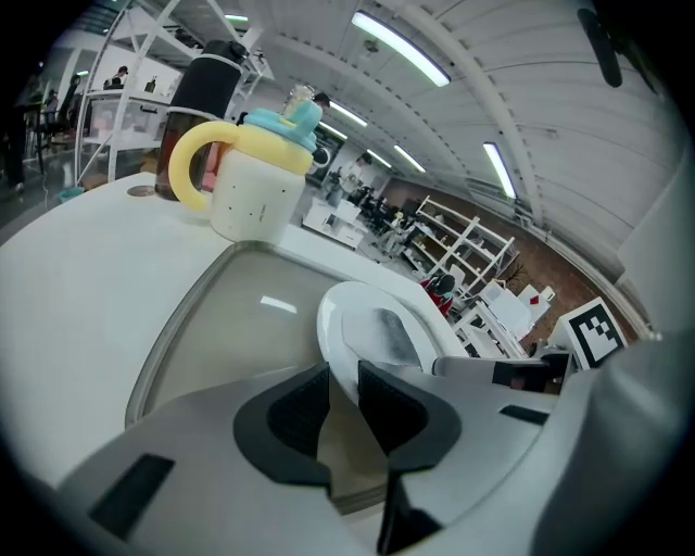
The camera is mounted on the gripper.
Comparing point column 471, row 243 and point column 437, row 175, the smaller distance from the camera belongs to point column 471, row 243.
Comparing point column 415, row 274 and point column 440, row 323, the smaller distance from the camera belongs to point column 440, row 323.
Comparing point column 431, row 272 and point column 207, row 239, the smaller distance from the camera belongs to point column 207, row 239.
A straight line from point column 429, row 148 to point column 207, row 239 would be 16.2 ft long.
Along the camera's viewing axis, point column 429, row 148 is 10.5 ft out.
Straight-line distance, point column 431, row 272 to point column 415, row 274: 1.3 ft.
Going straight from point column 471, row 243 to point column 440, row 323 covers 12.1 ft.
